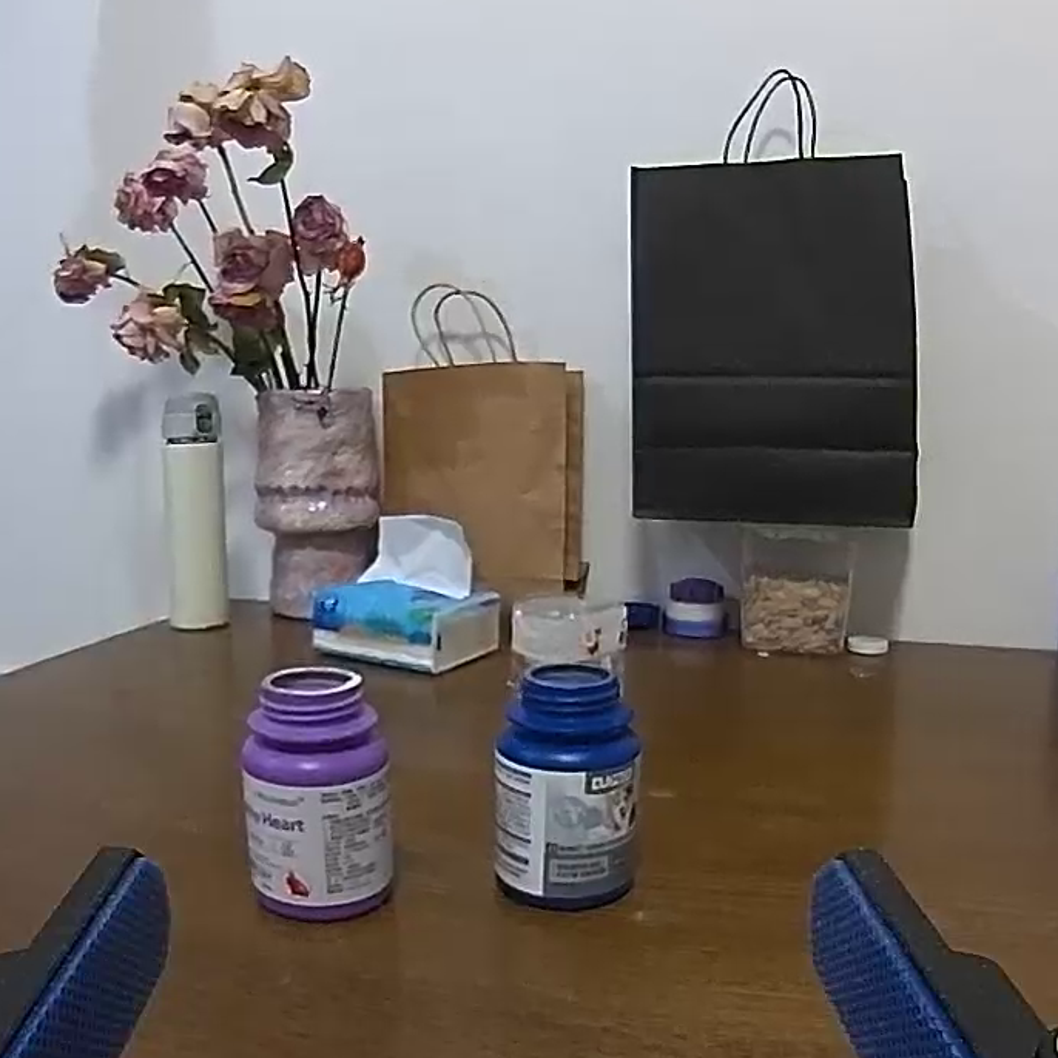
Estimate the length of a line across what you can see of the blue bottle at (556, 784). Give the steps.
Actual span ≈ 6.1 cm
Edges: (493, 781), (638, 789)
Span in the image = sqrt((638 - 493)^2 + (789 - 781)^2) = 145 px
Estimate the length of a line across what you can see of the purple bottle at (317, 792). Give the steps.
Actual span ≈ 6.1 cm
Edges: (243, 798), (389, 788)
Span in the image = sqrt((389 - 243)^2 + (798 - 788)^2) = 146 px
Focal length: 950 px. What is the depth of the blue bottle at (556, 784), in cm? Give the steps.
Distance = focal length * actual span / span in the image = 950 * 6.1 / 145 = 40.0 cm
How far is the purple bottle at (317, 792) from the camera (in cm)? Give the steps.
Distance = focal length * actual span / span in the image = 950 * 6.1 / 146 = 39.7 cm
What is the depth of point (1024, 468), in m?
0.821
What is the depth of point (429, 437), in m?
0.962
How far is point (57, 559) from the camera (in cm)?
122.6
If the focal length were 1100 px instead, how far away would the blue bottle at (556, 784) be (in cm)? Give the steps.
Distance = focal length * actual span / span in the image = 1100 * 6.1 / 145 = 46.3 cm
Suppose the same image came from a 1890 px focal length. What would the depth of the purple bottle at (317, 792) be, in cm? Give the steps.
Distance = focal length * actual span / span in the image = 1890 * 6.1 / 146 = 79.0 cm
